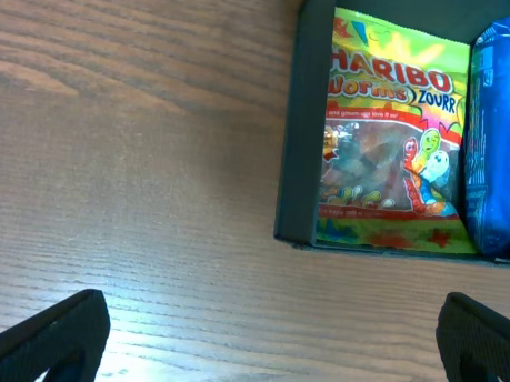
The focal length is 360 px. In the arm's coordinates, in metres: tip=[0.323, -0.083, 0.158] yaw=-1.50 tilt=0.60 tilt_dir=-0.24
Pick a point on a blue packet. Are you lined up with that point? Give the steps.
Blue packet: at (503, 50)
Where the gripper would land, going straight down: (220, 254)
Gap right in the picture ≈ 0.201 m
Gap up in the picture ≈ 0.153 m
Picture right, in the arm's axes = (cos(yaw), sin(yaw)) = (cos(-1.50), sin(-1.50)) = (0.071, -0.997)
Picture up, in the arm's axes = (-sin(yaw), cos(yaw)) = (0.997, 0.071)
Move = gap right × picture right + gap up × picture up = 0.201 × (0.071, -0.997) + 0.153 × (0.997, 0.071) = (0.167, -0.190) m
New position = tip + move = (0.323, -0.083) + (0.167, -0.190) = (0.490, -0.273) m
Length of the move = √(0.167² + (-0.190)²) = 0.253 m
Lined up (within 0.02 m)? 0.253 ≥ 0.02, so no
